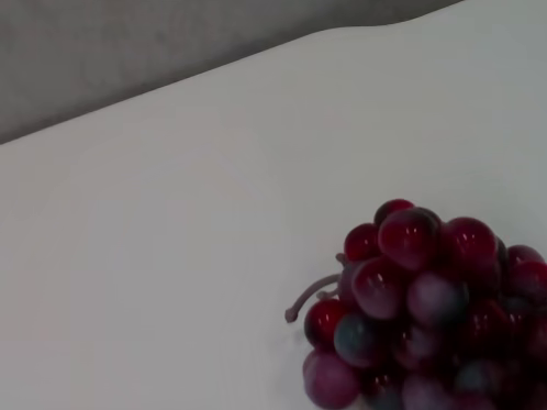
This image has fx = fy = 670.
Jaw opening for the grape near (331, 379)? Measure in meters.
~0.017 meters
